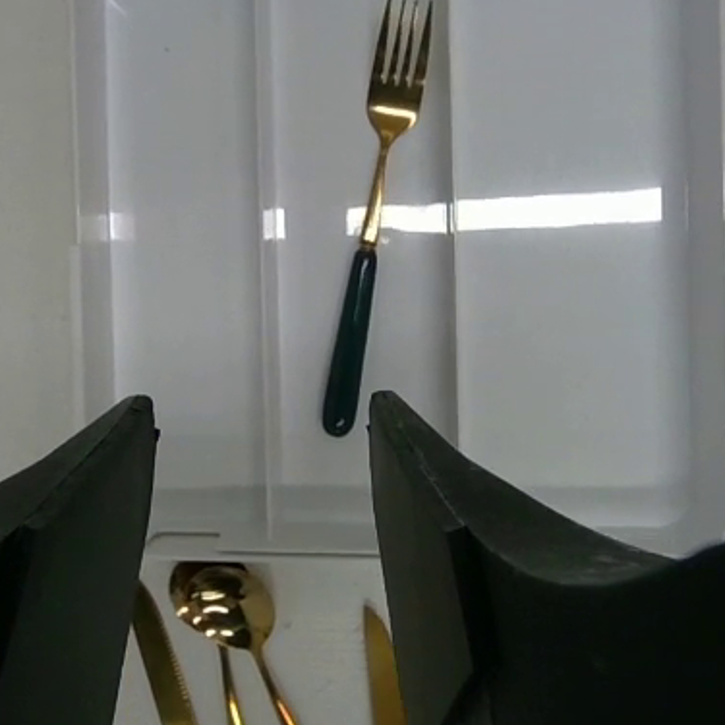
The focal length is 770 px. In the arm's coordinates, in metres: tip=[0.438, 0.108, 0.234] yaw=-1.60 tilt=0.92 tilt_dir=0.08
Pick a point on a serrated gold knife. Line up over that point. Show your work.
Serrated gold knife: pixel (171, 693)
Where the gripper would land: (343, 369)
Offset right in the picture ~ -0.086 m
Offset up in the picture ~ -0.157 m
Picture right, in the arm's axes = (cos(yaw), sin(yaw)) = (cos(-1.60), sin(-1.60)) = (-0.029, -1.000)
Picture up, in the arm's axes = (-sin(yaw), cos(yaw)) = (1.000, -0.029)
Move = offset right * picture right + offset up * picture up = -0.086 * (-0.029, -1.000) + (-0.157) * (1.000, -0.029) = (-0.155, 0.091) m
Target = tip + move = (0.438, 0.108) + (-0.155, 0.091) = (0.283, 0.199) m
Length of the move = sqrt((-0.155)**2 + 0.091**2) = 0.180 m
Lined up already (within 0.02 m)? 0.180 >= 0.02, so no
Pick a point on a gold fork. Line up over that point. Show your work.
Gold fork: pixel (397, 74)
Where the gripper would land: (343, 369)
Offset right in the picture ~ 0.027 m
Offset up in the picture ~ 0.130 m
Picture right, in the arm's axes = (cos(yaw), sin(yaw)) = (cos(-1.60), sin(-1.60)) = (-0.029, -1.000)
Picture up, in the arm's axes = (-sin(yaw), cos(yaw)) = (1.000, -0.029)
Move = offset right * picture right + offset up * picture up = 0.027 * (-0.029, -1.000) + 0.130 * (1.000, -0.029) = (0.129, -0.031) m
Target = tip + move = (0.438, 0.108) + (0.129, -0.031) = (0.567, 0.077) m
Length of the move = sqrt(0.129**2 + (-0.031)**2) = 0.133 m
Lined up already (within 0.02 m)? 0.133 >= 0.02, so no
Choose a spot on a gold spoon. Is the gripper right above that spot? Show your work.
Gold spoon: pixel (227, 604)
Where the gripper would land: (343, 369)
Offset right in the picture ~ -0.053 m
Offset up in the picture ~ -0.105 m
Picture right, in the arm's axes = (cos(yaw), sin(yaw)) = (cos(-1.60), sin(-1.60)) = (-0.029, -1.000)
Picture up, in the arm's axes = (-sin(yaw), cos(yaw)) = (1.000, -0.029)
Move = offset right * picture right + offset up * picture up = -0.053 * (-0.029, -1.000) + (-0.105) * (1.000, -0.029) = (-0.103, 0.056) m
Target = tip + move = (0.438, 0.108) + (-0.103, 0.056) = (0.335, 0.164) m
Length of the move = sqrt((-0.103)**2 + 0.056**2) = 0.117 m
Lined up (within 0.02 m)? 0.117 >= 0.02, so no
